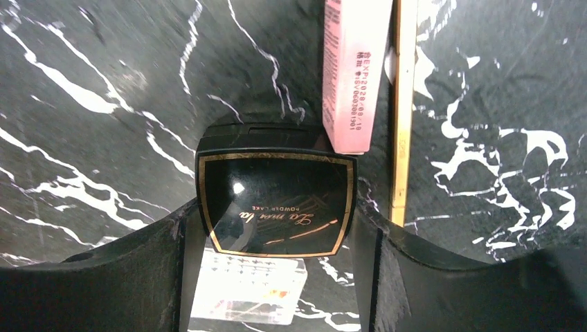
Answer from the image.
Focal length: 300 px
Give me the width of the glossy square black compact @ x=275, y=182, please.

approximately 6.5 centimetres

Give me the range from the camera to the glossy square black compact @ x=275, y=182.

approximately 12.0 centimetres

